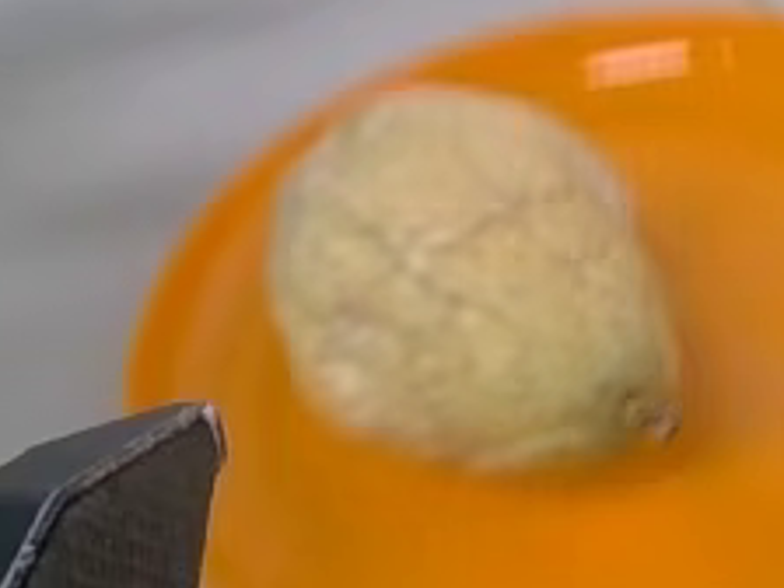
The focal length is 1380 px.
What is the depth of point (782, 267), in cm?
30.1
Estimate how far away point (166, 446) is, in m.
0.090
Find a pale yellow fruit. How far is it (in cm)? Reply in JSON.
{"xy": [463, 292], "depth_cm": 25.4}
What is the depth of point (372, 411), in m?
0.265
